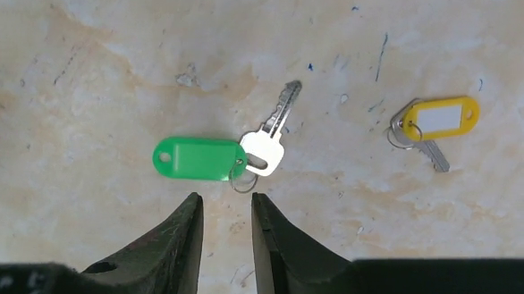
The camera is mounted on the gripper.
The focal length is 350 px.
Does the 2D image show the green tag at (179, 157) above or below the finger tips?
Above
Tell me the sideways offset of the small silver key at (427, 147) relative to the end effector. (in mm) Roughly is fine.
right by 115
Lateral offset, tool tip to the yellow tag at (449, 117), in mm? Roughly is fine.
right by 124
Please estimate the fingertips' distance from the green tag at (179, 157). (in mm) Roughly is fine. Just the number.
43
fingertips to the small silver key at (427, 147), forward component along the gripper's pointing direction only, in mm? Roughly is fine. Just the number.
53
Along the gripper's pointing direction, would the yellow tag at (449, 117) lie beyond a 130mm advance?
No
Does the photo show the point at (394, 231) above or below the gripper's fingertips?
Below
